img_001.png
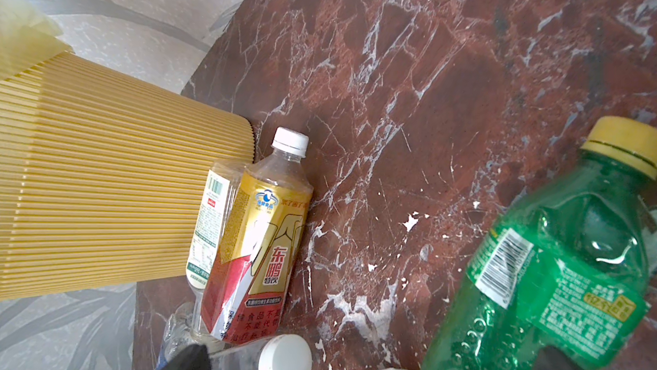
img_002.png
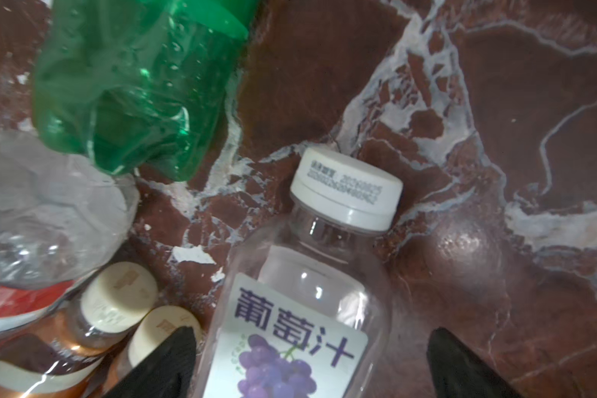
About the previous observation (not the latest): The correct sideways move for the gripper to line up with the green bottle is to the right.
